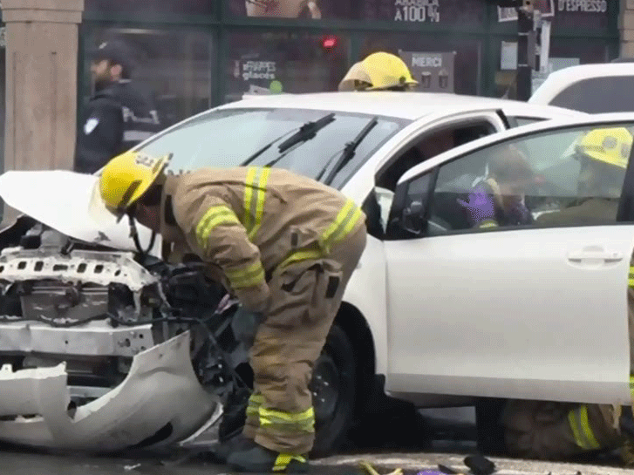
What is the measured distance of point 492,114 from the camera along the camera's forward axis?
14.1 meters

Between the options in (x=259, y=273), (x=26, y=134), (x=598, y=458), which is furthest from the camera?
(x=26, y=134)

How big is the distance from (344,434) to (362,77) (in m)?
3.45

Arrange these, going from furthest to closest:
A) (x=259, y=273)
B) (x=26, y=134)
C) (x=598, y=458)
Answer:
(x=26, y=134)
(x=598, y=458)
(x=259, y=273)

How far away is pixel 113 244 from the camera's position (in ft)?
39.6

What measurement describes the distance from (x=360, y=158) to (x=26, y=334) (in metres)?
1.93

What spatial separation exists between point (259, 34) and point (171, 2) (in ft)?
3.64

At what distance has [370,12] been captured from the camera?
92.5 ft

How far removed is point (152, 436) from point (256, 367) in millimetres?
709

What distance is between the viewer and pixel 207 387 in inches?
472

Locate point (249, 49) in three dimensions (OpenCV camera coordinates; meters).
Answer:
(-0.63, -1.76, 27.60)

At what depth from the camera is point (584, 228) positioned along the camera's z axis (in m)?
12.4

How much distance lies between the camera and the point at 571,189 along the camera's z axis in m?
12.7

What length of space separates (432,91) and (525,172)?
15.9m

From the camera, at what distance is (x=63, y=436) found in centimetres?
1179

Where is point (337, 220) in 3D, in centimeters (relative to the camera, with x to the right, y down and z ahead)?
(8, -7, 1170)

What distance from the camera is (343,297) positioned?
12.3 m

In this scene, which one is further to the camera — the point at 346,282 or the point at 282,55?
the point at 282,55

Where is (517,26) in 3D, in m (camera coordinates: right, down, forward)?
(1.84, -1.94, 27.14)

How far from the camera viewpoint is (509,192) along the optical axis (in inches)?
506

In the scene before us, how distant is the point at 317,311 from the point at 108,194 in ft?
3.11

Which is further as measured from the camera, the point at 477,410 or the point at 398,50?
the point at 398,50

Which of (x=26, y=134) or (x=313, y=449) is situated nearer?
(x=313, y=449)
